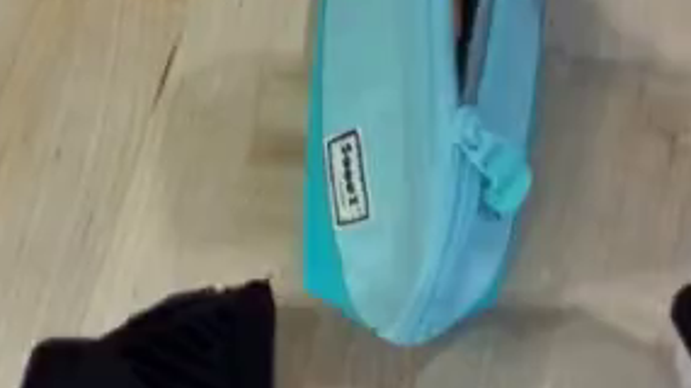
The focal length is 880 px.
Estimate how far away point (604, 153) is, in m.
0.358
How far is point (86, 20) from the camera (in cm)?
38.8
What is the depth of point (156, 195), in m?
0.370
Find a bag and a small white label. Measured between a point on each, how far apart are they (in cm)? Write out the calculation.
Bag: at (420, 117), depth: about 27.7 cm
Small white label: at (345, 149), depth: about 31.5 cm
Offset across the image: about 2.1 cm
Depth offset = 31.5 - 27.7 = 3.8 cm
Straight-line distance = sqrt(offset across the image^2 + depth offset^2) = sqrt(2.1^2 + 3.8^2) = 4.3 cm
